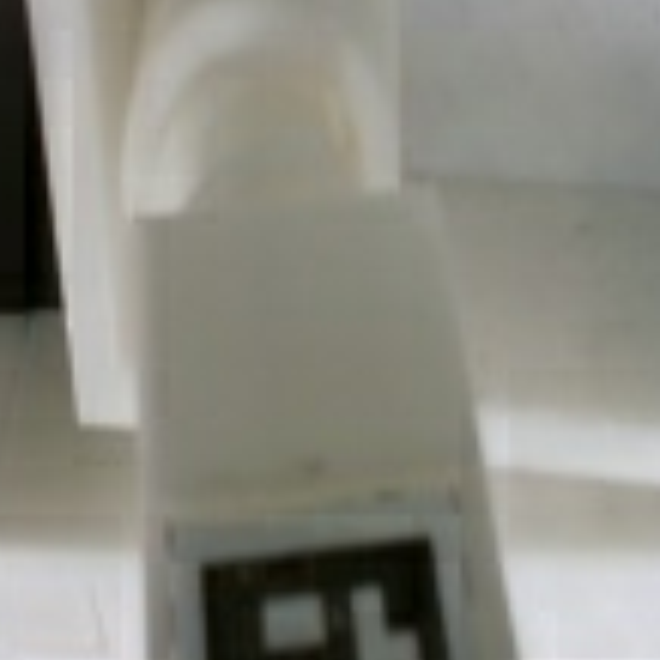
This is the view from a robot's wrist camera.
Judging by eye, the surface at (x=21, y=311) is 0.166m from the camera.
Judging by eye, the surface at (x=517, y=541) is 0.147m from the camera.
In the real scene, the surface at (x=517, y=541) and the surface at (x=529, y=590) are separated by 0.007m, point to point.
